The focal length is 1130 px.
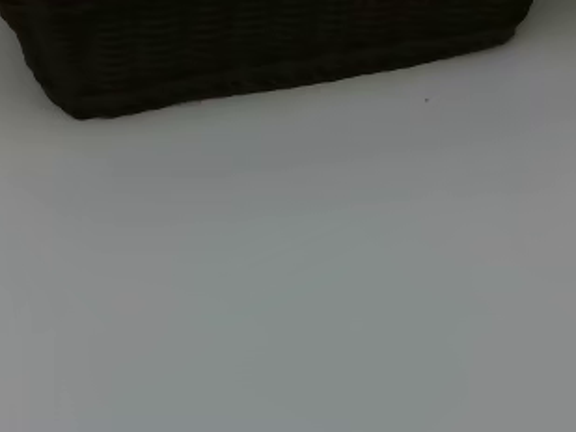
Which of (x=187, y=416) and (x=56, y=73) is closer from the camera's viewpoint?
(x=187, y=416)

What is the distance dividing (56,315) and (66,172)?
0.080 meters

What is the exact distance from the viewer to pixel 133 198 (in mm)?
496

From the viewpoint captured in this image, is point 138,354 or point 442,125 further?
point 442,125

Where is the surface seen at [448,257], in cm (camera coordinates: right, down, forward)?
(6.8, 1.8, 48.1)

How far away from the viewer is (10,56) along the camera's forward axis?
554mm

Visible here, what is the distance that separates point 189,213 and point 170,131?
51 millimetres

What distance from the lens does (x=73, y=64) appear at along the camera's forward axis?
49.2 cm

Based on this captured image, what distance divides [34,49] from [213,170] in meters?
0.093

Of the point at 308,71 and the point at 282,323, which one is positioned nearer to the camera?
the point at 282,323

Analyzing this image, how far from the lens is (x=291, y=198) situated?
0.500 m

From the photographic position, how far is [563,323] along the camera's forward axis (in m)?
0.460

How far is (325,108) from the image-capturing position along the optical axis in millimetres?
540

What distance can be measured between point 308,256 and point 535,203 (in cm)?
10.5

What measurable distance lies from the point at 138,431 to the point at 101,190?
126mm

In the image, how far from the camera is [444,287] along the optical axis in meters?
0.470

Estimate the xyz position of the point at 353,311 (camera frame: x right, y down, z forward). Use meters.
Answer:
(0.027, 0.039, 0.459)

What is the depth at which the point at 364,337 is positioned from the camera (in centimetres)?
45.1

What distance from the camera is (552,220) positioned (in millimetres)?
497

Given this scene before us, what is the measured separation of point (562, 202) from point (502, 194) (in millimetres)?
26

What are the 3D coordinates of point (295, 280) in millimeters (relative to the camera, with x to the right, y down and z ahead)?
(3, 27, 470)
